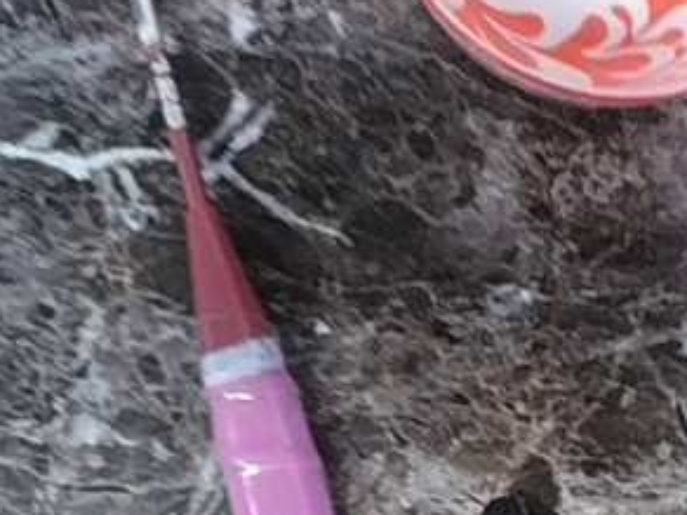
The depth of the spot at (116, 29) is 251mm.
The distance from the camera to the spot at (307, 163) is 243mm.
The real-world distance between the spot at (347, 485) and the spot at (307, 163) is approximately 96mm.
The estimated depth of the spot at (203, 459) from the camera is 232mm.
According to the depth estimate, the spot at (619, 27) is 228mm from the camera.
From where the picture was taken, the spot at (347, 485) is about 230mm away.
